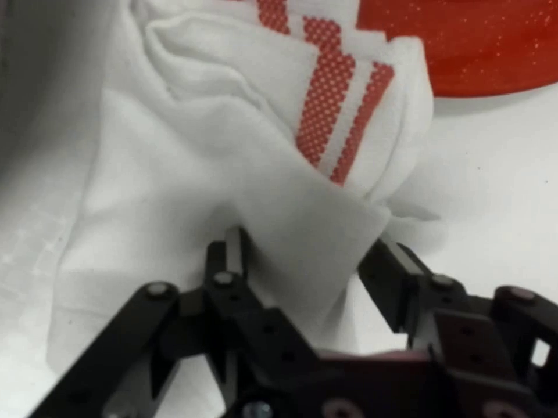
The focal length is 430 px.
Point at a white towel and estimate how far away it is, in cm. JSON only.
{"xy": [266, 112], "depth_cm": 14.3}
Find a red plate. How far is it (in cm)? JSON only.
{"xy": [506, 45], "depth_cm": 16.5}
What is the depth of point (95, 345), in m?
0.095
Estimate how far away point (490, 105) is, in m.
0.182
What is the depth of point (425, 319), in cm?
11.5
